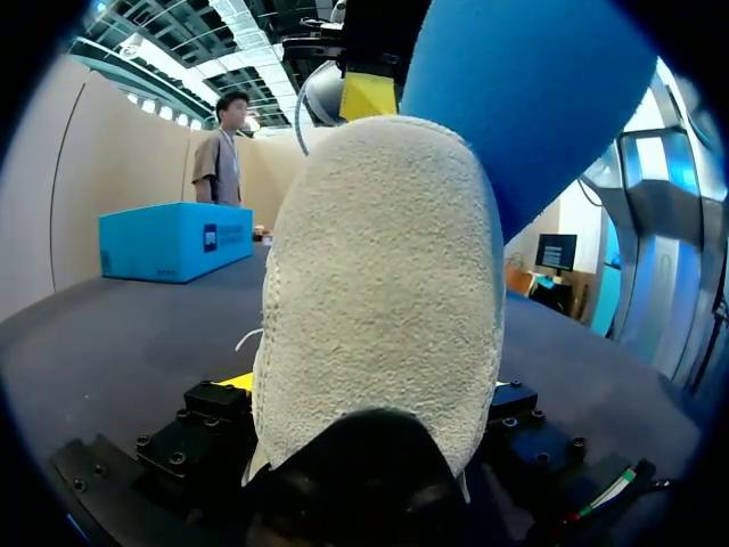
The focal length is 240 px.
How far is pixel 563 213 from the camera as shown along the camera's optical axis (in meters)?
2.20

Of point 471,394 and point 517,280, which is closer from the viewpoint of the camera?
point 471,394

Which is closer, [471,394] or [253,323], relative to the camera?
[471,394]

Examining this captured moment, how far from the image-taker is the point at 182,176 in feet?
5.59

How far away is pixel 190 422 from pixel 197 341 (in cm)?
16.1

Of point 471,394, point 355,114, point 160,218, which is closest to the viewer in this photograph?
point 471,394

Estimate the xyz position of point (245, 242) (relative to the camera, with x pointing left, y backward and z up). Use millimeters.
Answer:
(329, -618, 104)

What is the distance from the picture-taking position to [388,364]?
1.84 inches

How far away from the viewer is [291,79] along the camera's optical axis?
130.75 inches

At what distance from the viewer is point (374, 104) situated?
7.1 centimetres

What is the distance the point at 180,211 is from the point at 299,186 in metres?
0.39

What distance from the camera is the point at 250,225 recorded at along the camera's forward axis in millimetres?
646

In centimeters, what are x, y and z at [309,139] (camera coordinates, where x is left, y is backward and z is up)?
(56.5, -221.4, 148.4)

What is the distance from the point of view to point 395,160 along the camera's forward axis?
1.92 inches

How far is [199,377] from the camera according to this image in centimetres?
13.2

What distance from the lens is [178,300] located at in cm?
26.4

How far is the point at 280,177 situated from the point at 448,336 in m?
2.70

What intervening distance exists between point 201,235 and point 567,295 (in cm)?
269.3

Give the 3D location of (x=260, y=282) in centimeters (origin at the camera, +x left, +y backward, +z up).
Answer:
(17.9, -39.8, -0.5)

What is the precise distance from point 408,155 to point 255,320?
0.24 metres

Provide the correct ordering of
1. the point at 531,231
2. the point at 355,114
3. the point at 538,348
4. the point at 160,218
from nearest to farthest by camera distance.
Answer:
the point at 355,114 < the point at 538,348 < the point at 160,218 < the point at 531,231

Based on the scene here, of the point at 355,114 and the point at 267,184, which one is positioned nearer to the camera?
the point at 355,114

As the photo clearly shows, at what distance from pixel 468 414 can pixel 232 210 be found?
24.20 inches
